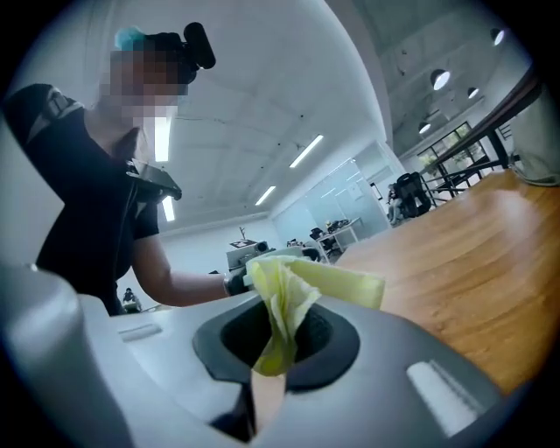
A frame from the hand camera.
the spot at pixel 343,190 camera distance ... 3.81m.
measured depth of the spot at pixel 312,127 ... 3.40m.
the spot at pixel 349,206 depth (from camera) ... 3.75m.
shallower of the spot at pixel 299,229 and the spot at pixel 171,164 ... The spot at pixel 171,164.
